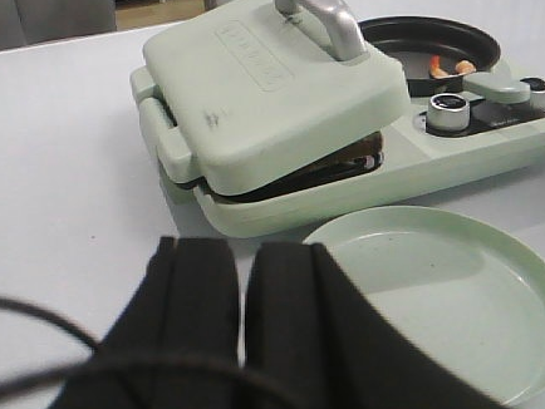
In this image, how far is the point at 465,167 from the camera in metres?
0.502

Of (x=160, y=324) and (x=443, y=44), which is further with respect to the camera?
(x=443, y=44)

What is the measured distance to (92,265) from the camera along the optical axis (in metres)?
0.486

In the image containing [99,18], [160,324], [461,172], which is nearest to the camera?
[160,324]

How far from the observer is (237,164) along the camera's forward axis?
0.427 metres

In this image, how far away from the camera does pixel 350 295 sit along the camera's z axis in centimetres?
9.6

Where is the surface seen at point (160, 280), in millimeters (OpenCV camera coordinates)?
(-18, 12, 100)

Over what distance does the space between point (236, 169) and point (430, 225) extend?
165 millimetres

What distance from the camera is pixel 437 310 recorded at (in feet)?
1.419

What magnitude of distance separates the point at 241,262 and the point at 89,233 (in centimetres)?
13.5

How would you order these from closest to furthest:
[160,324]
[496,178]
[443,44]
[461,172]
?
[160,324] → [461,172] → [496,178] → [443,44]

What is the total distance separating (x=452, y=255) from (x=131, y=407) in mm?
428

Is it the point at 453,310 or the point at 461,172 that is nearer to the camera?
the point at 453,310

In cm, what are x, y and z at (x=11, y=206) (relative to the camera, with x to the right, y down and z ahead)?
(-23.5, 0.2, 55.4)

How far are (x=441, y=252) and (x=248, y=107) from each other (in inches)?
7.18

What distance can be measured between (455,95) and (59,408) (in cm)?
49.6

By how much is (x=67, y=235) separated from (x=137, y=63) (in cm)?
35.7

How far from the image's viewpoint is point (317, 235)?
0.474 meters

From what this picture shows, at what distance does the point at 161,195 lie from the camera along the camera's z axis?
0.559m

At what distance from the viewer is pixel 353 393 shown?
75mm

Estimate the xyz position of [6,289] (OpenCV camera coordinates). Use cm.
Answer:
(-20.0, 6.3, 46.9)

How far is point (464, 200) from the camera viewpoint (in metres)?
0.537
